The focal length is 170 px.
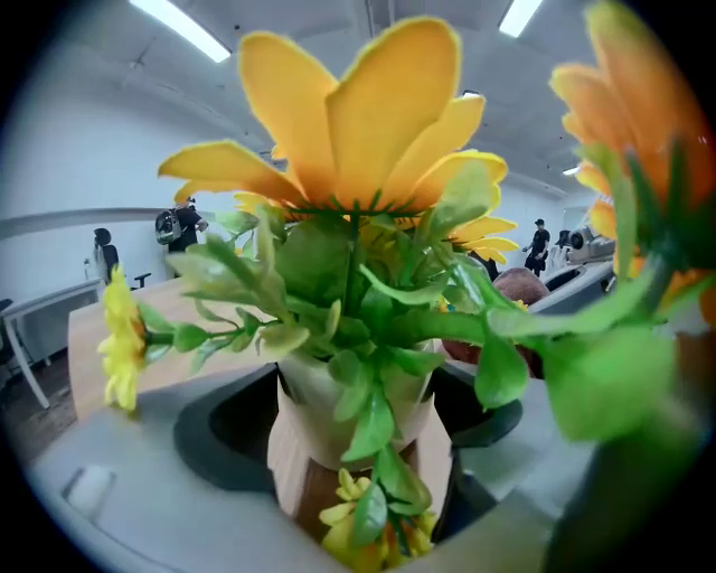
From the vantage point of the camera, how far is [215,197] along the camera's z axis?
7.653 ft

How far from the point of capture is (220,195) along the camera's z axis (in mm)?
2451
